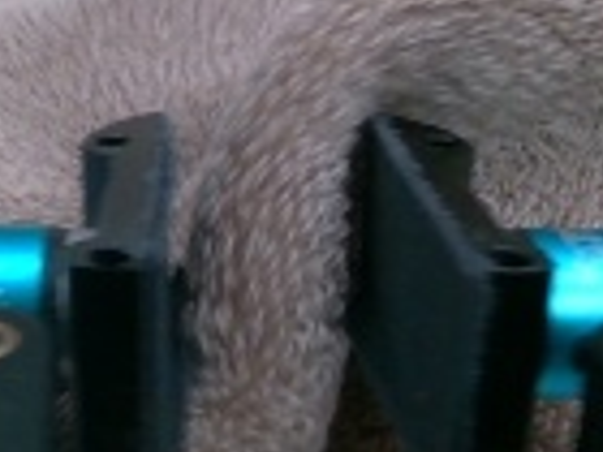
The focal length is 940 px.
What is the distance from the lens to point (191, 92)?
15.2 centimetres

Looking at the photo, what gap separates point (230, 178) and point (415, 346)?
0.087ft

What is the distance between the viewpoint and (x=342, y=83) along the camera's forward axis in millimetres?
107

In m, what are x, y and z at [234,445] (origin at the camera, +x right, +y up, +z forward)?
(-0.007, -0.022, 0.096)

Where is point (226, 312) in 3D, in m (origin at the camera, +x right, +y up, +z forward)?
(-0.008, -0.009, 0.097)

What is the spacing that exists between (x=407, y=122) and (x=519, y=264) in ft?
0.103

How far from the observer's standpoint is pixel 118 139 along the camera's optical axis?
0.105m

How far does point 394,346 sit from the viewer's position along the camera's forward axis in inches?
3.71

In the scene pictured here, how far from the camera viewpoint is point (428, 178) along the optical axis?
0.303ft

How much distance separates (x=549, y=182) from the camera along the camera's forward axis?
136mm

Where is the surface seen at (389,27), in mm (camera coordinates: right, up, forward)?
(10, 23, 108)

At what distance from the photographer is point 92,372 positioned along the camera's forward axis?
7.9 centimetres

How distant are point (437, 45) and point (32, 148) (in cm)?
6.3

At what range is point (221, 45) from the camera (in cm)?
16.0

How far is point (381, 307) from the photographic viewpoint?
97 millimetres
